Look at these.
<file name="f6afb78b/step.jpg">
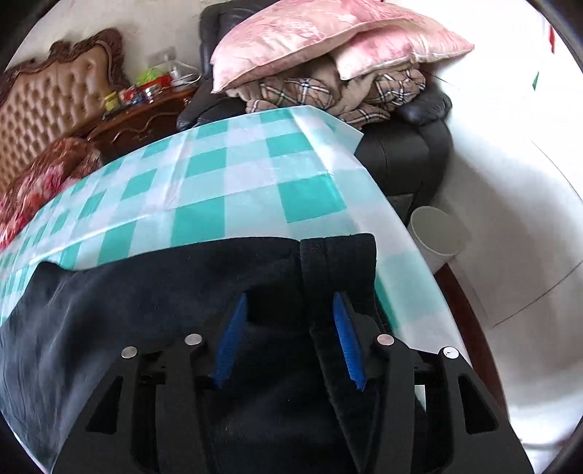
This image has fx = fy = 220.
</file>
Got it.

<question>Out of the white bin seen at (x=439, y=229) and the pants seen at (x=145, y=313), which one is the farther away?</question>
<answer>The more distant is the white bin.</answer>
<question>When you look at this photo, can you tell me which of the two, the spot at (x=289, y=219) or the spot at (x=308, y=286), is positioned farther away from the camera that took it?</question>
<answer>It would be the spot at (x=289, y=219).</answer>
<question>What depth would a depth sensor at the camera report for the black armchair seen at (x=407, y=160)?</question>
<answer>Approximately 61.6 cm.</answer>
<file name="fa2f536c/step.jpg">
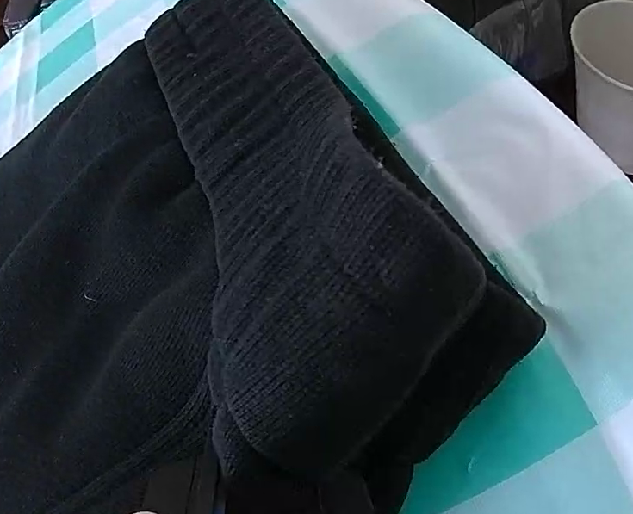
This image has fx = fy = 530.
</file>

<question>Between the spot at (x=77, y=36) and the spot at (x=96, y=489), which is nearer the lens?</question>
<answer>The spot at (x=96, y=489) is in front.</answer>
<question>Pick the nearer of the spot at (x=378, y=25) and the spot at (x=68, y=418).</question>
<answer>The spot at (x=68, y=418).</answer>
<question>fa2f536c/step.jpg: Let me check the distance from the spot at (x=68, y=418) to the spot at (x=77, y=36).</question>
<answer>It comes to 31.7 cm.</answer>
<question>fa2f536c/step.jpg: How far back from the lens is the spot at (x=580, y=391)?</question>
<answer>12.2 cm.</answer>
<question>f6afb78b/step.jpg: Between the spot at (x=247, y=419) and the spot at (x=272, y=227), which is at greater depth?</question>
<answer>The spot at (x=272, y=227), by depth.</answer>
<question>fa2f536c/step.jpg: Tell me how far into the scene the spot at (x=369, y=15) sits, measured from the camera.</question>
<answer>The spot at (x=369, y=15) sits about 22.1 cm away.</answer>
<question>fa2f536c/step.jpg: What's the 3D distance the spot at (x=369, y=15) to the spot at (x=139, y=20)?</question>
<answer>roughly 17.8 cm</answer>
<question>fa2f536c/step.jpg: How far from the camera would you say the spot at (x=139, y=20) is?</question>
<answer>That's 31.6 cm.</answer>
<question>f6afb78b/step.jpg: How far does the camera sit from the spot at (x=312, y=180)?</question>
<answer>I'd say 23.2 cm.</answer>
